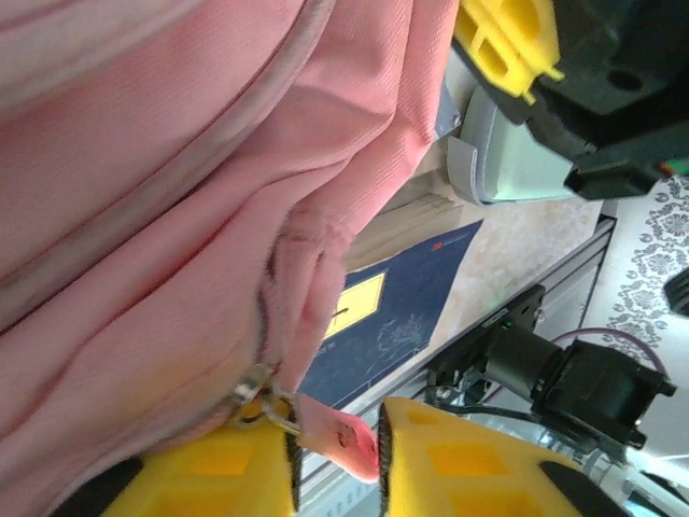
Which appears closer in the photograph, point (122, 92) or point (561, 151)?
point (122, 92)

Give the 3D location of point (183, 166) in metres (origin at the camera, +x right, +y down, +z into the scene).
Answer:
(-0.033, -0.021, 0.091)

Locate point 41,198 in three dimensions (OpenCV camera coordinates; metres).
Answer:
(-0.054, -0.012, 0.077)

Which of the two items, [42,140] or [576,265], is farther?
[576,265]

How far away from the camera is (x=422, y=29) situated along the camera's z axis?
3.94 inches

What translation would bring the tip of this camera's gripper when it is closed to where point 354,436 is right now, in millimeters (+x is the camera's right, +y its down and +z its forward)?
(3, 6, 3)

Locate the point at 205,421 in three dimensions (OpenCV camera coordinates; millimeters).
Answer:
(-24, 29, 77)

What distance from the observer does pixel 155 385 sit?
74mm

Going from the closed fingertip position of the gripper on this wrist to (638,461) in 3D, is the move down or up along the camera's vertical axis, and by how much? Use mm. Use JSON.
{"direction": "down", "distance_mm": 116}

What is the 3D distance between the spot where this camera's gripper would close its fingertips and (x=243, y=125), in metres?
0.069

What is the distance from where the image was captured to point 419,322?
1.003 feet

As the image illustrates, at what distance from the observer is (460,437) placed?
0.235 feet

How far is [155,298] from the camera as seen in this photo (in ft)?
0.260

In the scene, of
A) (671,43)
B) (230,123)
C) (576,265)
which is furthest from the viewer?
(576,265)

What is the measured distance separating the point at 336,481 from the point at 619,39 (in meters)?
0.368

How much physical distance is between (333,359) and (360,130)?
172 millimetres

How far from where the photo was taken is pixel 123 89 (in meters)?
0.078

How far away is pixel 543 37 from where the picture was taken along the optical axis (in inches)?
3.16

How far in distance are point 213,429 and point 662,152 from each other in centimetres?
9.7

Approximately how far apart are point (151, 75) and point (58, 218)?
32mm

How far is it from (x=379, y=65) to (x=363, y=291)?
14.2 centimetres

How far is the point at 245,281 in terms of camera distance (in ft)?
0.278

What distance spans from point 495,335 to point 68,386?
1.348 feet

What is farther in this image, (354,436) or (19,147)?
(354,436)

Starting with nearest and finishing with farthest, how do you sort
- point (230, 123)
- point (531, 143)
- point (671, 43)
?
point (671, 43), point (230, 123), point (531, 143)

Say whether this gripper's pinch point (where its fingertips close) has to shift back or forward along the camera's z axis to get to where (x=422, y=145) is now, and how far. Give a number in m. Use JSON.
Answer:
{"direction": "forward", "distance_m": 0.022}

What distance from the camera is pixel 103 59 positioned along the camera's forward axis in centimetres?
7.4
